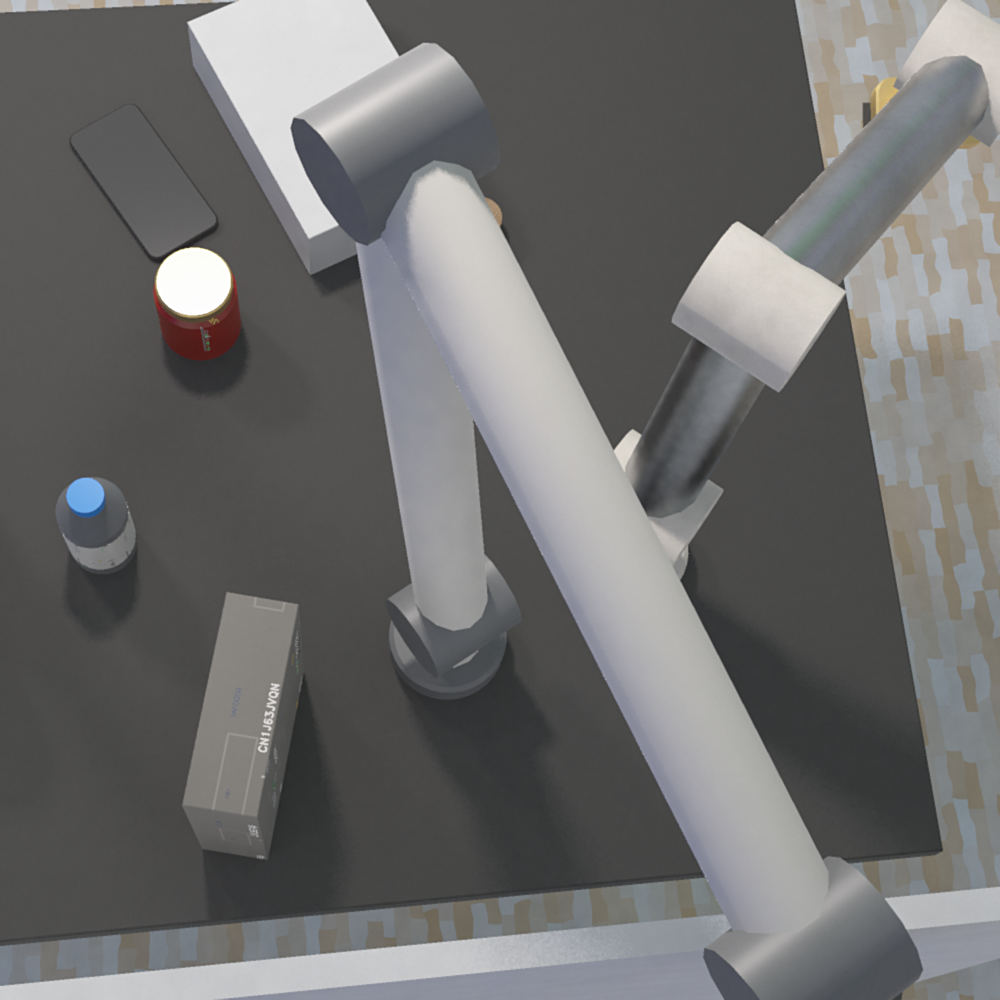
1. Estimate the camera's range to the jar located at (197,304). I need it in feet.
Roughly 5.5 ft from the viewpoint.
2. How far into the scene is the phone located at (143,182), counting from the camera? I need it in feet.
Its depth is about 5.9 ft.
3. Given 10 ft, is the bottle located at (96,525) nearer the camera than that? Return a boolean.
True
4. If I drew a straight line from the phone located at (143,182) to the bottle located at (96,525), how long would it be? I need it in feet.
About 1.2 ft, straight-line.
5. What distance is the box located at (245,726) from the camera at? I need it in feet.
4.7 ft.
